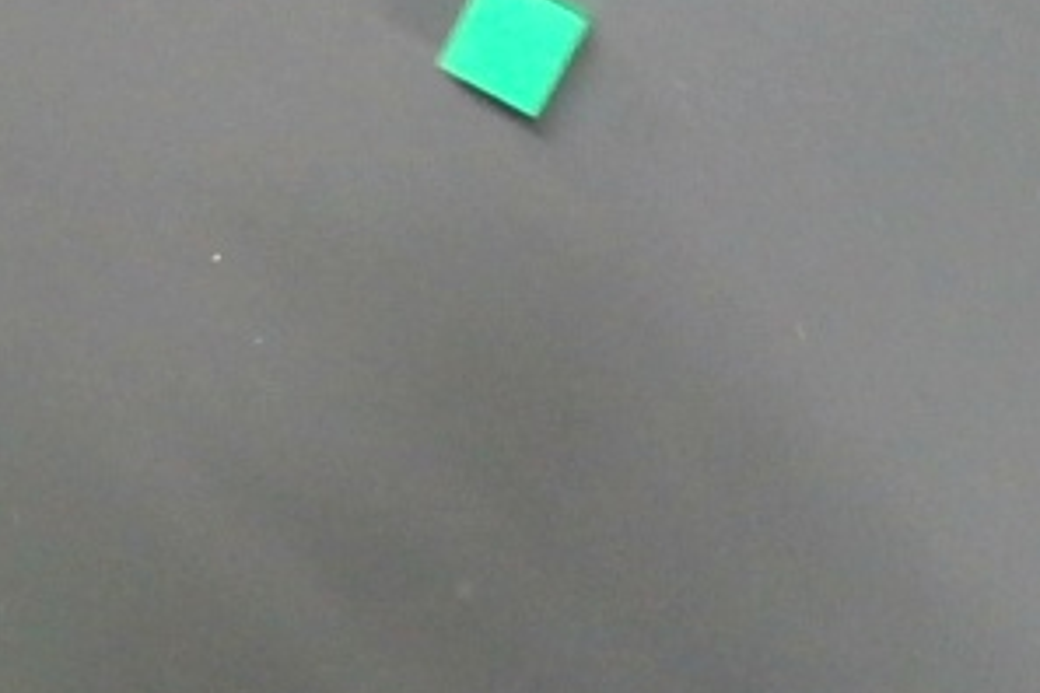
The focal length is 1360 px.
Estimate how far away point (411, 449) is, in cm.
51.4
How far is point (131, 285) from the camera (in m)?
0.516
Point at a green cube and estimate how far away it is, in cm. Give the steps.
Pixel: (512, 43)
Endpoints: (458, 15), (565, 68)
Span in the image = sqrt((565 - 458)^2 + (68 - 15)^2) = 119 px
True span ≈ 3.8 cm
Distance from the camera = focal length * true span / span in the image = 1360 * 3.8 / 119 = 43.4 cm
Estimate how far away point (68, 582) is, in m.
0.559
